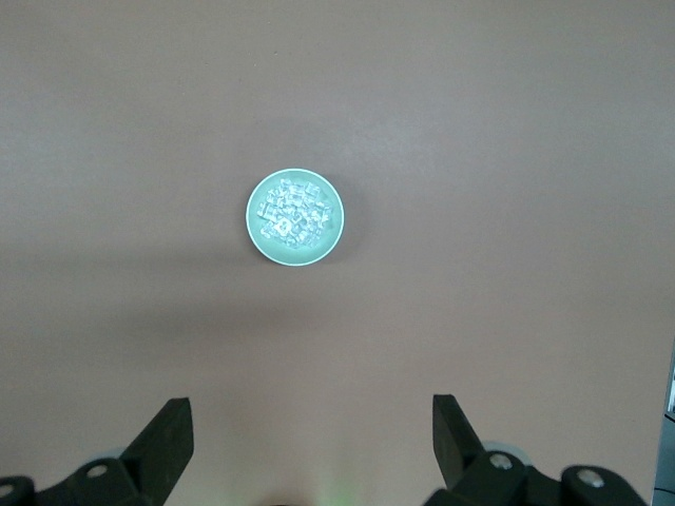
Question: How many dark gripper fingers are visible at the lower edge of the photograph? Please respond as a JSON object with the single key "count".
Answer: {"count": 2}

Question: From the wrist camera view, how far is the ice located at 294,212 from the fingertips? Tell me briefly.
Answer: The fingertips are 44.3 cm from the ice located at 294,212.

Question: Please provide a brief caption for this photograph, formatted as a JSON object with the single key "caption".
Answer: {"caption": "A small round dish of clear pieces resting on a plain surface, viewed from above by a robot gripper"}

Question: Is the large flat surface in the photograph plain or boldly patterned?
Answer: The surface is plain, with only soft shadows and faint reflections across it.

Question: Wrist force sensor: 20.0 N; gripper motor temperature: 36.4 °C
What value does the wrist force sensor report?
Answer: The wrist force sensor reports 20.0 N.

